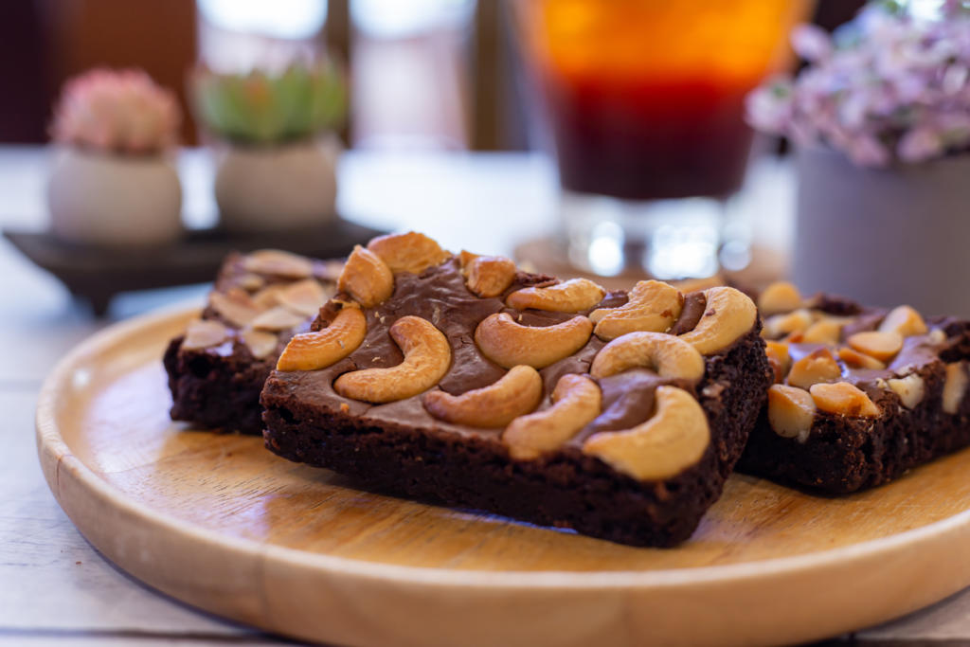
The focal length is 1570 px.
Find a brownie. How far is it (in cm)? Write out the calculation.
Position in the image: (483, 373)
Endpoints: (278, 369), (751, 420)
Size in pixels = √((751 − 278)² + (420 − 369)²) = 476 px
Actual size ≈ 8.9 cm
Depth = focal length × actual size / size in pixels = 1570 × 8.9 / 476 = 29.4 cm
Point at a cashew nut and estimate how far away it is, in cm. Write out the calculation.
Position in the image: (656, 440)
Endpoints: (603, 460), (706, 418)
Size in pixels = √((706 − 603)² + (460 − 418)²) = 111 px
Actual size ≈ 1.9 cm
Depth = focal length × actual size / size in pixels = 1570 × 1.9 / 111 = 26.9 cm
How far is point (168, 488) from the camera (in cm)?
30.5
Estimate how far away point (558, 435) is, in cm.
27.7
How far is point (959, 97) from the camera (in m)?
0.371
